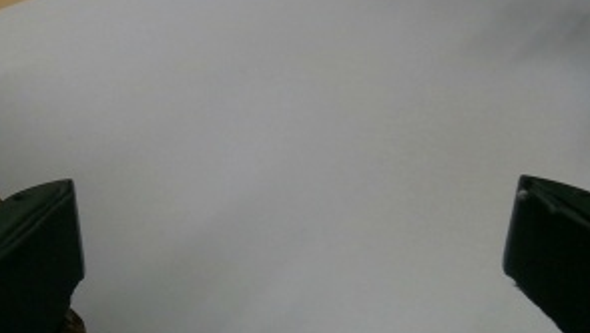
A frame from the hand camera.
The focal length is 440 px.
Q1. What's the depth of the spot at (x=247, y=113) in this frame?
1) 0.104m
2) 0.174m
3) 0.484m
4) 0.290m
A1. 4) 0.290m

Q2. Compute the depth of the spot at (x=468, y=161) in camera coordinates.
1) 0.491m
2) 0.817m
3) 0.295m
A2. 3) 0.295m

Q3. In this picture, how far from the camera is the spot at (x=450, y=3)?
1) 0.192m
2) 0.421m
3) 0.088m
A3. 2) 0.421m

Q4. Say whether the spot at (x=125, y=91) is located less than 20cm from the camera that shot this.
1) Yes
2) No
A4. 2) No

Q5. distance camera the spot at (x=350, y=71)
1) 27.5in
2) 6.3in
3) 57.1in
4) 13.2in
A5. 4) 13.2in

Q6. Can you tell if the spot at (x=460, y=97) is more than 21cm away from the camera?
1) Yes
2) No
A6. 1) Yes

